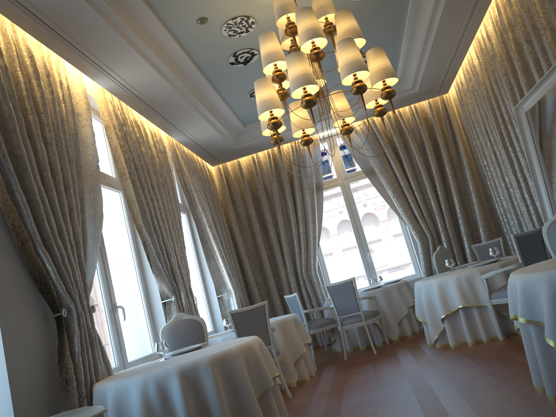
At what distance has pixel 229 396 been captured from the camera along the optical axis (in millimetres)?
3650

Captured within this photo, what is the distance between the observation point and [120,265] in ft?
20.9

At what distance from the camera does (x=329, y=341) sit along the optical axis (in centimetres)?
914

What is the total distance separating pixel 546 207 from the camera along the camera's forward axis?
586cm

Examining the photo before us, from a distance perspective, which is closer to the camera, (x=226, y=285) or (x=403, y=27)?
(x=403, y=27)

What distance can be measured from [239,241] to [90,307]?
5569 mm

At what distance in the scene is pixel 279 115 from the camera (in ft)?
15.3

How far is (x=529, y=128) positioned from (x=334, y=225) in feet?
34.8

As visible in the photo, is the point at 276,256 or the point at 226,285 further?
the point at 276,256

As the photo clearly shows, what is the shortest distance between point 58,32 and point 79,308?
103 inches

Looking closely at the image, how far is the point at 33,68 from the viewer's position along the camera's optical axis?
457 cm

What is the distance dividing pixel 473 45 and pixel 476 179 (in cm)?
276

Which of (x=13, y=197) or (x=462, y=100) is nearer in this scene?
(x=13, y=197)

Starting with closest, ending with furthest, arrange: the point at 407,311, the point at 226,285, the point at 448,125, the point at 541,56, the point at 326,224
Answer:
the point at 541,56 < the point at 407,311 < the point at 226,285 < the point at 448,125 < the point at 326,224

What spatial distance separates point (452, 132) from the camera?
952cm

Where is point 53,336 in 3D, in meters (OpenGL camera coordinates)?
(-1.85, -1.06, -3.96)

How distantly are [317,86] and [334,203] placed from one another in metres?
12.3

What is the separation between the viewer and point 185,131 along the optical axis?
7.80m

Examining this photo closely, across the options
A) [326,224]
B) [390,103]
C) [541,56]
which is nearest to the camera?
[390,103]

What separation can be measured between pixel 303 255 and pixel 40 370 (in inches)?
242

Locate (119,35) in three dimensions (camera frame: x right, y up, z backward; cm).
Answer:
(-161, 176, -489)

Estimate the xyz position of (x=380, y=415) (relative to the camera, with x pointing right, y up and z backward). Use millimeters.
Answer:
(824, -1659, -3855)

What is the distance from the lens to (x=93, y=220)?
4.89 metres
